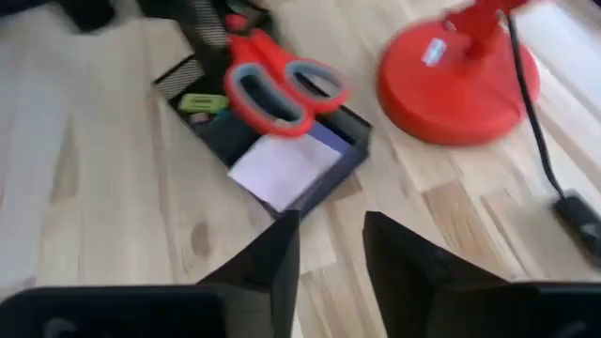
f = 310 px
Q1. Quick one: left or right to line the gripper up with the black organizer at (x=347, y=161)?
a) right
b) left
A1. a

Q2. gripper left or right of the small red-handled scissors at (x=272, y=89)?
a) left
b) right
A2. b

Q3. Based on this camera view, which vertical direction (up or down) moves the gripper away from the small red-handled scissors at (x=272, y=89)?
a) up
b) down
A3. b

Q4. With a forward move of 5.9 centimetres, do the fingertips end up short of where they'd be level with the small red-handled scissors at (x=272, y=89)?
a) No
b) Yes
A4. b

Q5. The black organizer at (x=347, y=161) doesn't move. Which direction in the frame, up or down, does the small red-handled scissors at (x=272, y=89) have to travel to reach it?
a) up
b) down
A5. b

